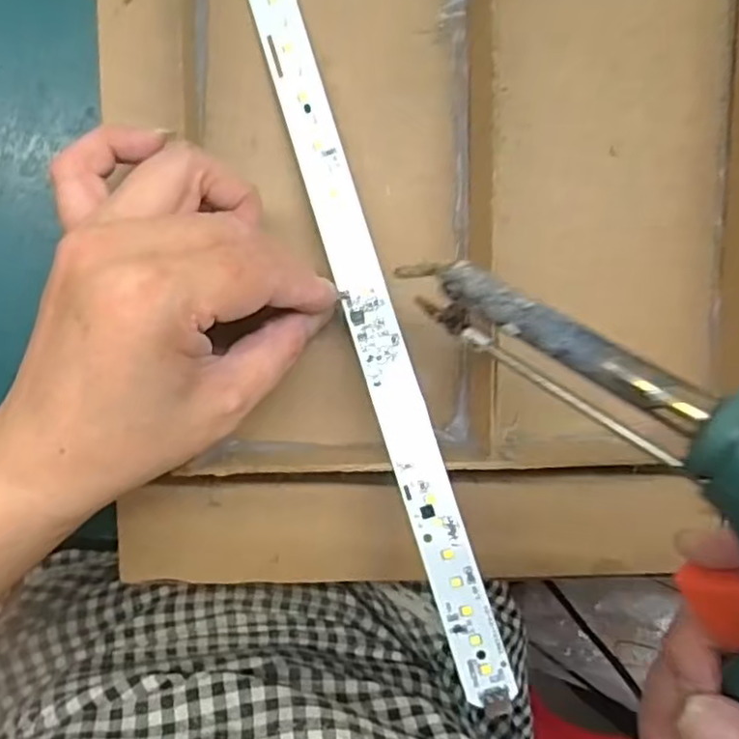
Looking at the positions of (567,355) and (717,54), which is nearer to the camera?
(567,355)

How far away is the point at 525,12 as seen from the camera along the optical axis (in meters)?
0.282

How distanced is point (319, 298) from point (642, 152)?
15.5cm

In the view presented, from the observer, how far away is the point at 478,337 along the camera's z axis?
22.8 centimetres

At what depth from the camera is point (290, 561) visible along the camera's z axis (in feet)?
0.910

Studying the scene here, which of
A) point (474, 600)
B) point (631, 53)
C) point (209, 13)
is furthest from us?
point (631, 53)

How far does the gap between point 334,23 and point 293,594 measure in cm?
26.2

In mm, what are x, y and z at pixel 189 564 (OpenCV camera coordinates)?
(-75, 82, 272)

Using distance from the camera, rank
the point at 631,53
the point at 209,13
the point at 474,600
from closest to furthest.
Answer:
the point at 474,600 → the point at 209,13 → the point at 631,53

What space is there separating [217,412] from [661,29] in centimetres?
23.8

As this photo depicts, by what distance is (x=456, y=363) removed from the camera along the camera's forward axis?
28.3cm

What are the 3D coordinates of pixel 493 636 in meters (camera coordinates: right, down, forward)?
(0.042, 0.092, 0.235)

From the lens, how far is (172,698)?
0.804 ft

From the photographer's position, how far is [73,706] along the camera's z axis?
25.1 cm

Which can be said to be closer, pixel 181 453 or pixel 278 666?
pixel 181 453

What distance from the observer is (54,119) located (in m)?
0.263

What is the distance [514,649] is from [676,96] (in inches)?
12.80

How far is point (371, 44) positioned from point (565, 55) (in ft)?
0.256

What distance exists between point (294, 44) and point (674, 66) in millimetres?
155

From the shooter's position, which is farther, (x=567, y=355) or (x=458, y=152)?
(x=458, y=152)

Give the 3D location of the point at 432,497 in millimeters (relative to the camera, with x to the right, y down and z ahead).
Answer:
(22, 47, 245)

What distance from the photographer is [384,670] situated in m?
0.324

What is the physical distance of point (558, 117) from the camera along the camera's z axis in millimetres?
287
